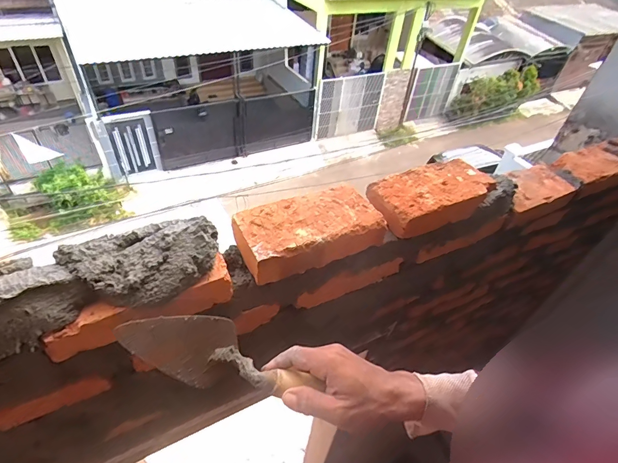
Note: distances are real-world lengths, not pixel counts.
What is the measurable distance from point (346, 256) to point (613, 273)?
1144 millimetres

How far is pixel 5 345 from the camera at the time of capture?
33.4cm

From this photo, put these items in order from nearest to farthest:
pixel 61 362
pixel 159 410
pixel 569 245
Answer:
pixel 61 362, pixel 159 410, pixel 569 245

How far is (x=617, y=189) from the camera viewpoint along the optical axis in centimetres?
97.2

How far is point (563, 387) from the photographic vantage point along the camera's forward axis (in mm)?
1427

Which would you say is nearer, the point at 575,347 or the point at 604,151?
the point at 604,151

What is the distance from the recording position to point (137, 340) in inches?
13.22

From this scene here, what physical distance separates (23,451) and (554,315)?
1.51m

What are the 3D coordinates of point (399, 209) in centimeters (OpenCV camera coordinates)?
(13.5, -3.3, 53.2)

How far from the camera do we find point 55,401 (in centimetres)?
40.6

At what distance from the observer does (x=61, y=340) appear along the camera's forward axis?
0.36m

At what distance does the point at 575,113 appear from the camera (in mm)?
1140

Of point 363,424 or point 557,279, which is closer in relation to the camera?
point 363,424

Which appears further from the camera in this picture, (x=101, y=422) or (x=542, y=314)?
(x=542, y=314)

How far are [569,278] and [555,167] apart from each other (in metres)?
0.55

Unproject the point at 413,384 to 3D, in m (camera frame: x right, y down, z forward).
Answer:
(0.107, 0.158, 0.369)

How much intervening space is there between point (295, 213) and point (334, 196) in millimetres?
76

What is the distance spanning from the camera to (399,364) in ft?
3.29

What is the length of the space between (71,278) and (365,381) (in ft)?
1.01

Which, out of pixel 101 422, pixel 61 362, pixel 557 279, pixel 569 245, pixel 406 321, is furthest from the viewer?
pixel 557 279

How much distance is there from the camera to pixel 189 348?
36.6 cm

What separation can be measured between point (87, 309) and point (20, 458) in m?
0.28

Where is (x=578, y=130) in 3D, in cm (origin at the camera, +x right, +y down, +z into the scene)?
(87.6, -32.8, 116.0)
